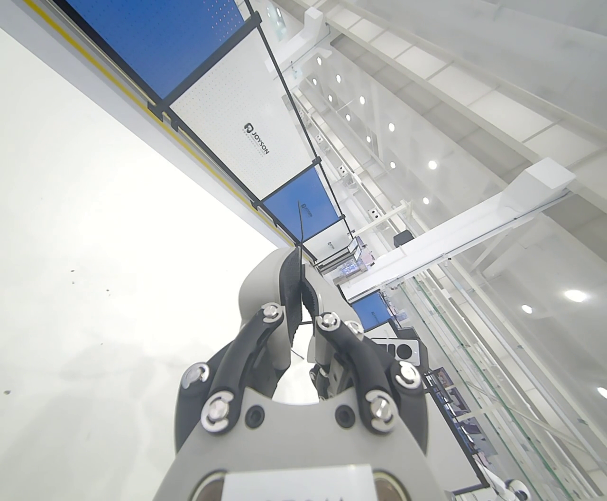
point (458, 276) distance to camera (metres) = 4.58
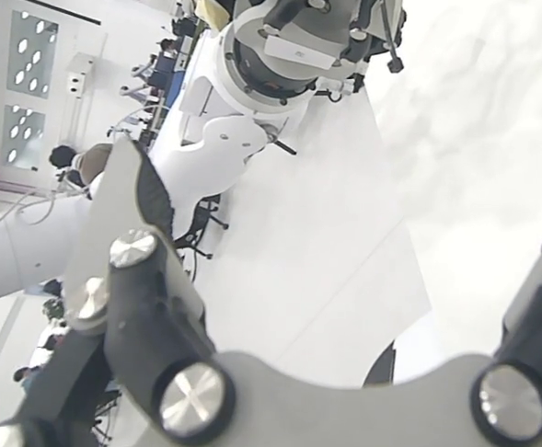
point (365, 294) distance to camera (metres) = 1.82
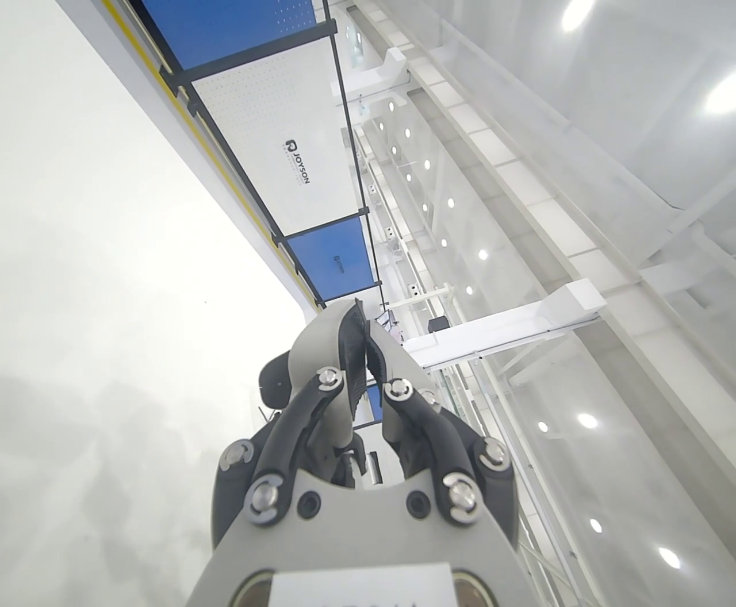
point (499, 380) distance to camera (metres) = 4.93
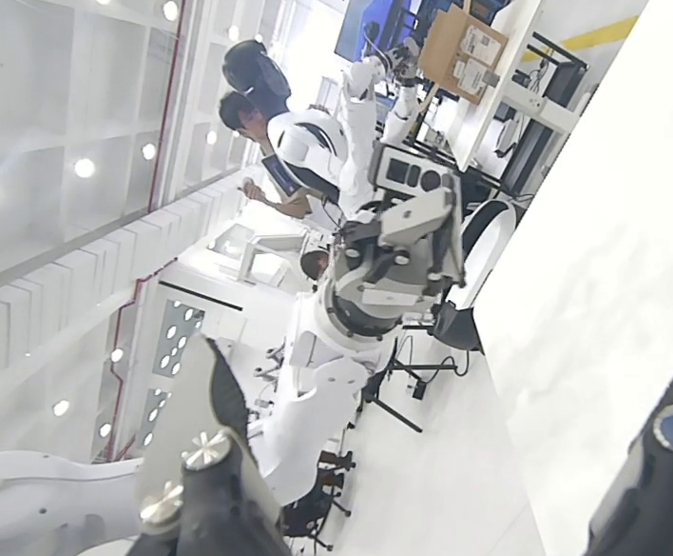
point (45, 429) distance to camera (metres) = 5.19
